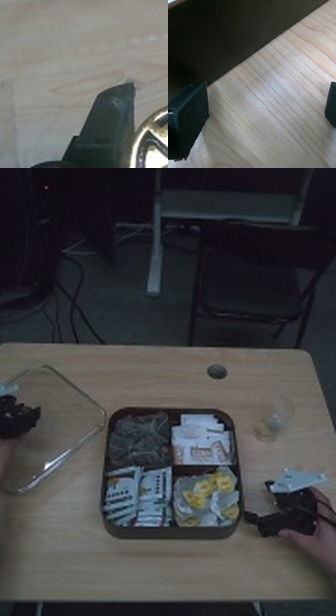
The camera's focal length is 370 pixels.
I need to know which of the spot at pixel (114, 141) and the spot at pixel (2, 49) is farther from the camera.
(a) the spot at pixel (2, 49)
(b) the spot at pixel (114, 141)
a

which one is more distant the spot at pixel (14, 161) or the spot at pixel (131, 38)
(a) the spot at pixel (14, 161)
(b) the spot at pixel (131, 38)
b

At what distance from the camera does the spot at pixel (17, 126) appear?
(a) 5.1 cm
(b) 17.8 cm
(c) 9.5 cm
b

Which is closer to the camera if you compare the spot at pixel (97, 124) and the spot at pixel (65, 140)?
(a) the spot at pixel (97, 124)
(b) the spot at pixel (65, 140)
a

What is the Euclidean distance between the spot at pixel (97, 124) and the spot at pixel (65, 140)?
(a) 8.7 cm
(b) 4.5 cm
a

